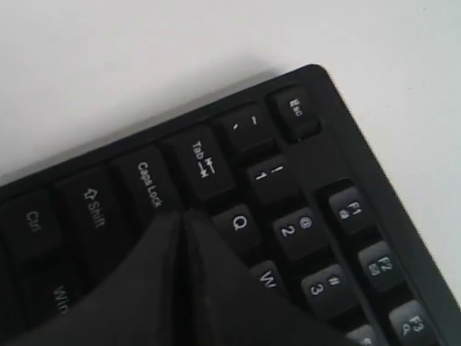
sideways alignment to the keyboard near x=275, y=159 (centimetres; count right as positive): +3
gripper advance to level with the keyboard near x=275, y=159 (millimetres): 37
